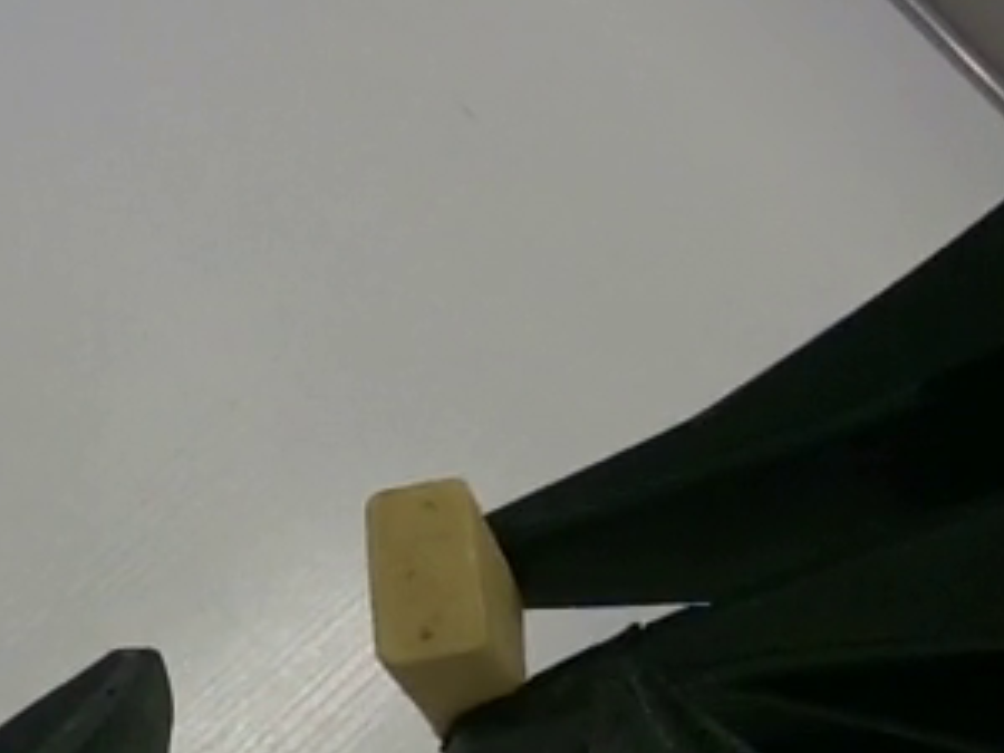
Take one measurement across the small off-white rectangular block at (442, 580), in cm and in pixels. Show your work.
True size ~ 2.8 cm
Opposite edges: (430, 484), (459, 713)
Size in the image = sqrt((459 - 430)**2 + (713 - 484)**2) = 231 px
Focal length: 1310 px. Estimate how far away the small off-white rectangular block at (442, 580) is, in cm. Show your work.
Depth = focal length * true size / size in the image = 1310 * 2.8 / 231 = 15.9 cm
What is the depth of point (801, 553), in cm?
17.0
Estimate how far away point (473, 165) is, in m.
0.533
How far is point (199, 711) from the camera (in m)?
0.408
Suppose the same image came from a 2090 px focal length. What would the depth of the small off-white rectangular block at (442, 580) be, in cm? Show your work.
Depth = focal length * true size / size in the image = 2090 * 2.8 / 231 = 25.3 cm
